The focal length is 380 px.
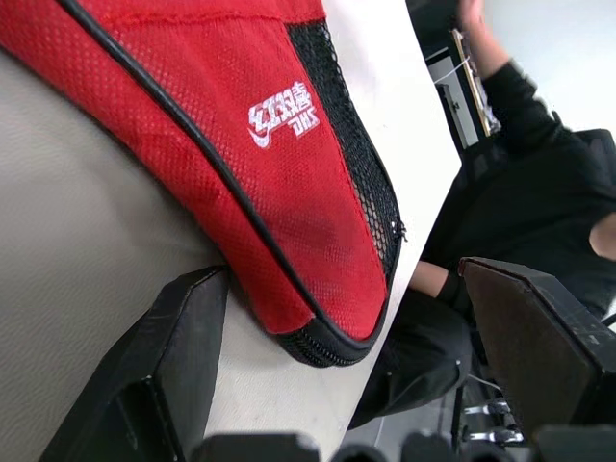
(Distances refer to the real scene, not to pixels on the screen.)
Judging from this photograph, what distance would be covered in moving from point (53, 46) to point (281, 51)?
0.224 ft

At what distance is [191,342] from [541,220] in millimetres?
973

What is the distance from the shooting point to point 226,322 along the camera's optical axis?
0.102m

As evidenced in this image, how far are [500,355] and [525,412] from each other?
0.042 ft

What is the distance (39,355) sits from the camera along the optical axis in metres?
0.071

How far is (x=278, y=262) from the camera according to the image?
93 mm

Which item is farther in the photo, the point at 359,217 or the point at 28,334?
the point at 359,217

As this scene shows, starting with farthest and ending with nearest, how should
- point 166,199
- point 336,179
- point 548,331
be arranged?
point 336,179 > point 166,199 > point 548,331

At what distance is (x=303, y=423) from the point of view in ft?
0.402

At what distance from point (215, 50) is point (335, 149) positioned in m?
0.056

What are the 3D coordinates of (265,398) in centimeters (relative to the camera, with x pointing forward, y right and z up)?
(10.9, -1.2, -4.8)

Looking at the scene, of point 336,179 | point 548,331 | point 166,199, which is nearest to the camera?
point 548,331

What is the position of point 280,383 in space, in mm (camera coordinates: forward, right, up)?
(116, -8, -47)

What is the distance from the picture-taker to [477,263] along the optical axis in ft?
0.328

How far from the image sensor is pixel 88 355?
3.05 inches

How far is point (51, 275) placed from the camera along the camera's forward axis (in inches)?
2.94

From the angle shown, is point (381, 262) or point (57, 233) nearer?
point (57, 233)

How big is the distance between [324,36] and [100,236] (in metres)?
0.138

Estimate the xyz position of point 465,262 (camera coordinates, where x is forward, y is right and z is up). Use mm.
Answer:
(106, 44, -8)

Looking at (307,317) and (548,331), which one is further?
(307,317)

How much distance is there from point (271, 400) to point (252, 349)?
0.017m

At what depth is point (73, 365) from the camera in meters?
0.075

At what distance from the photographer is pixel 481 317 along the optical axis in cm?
9.7
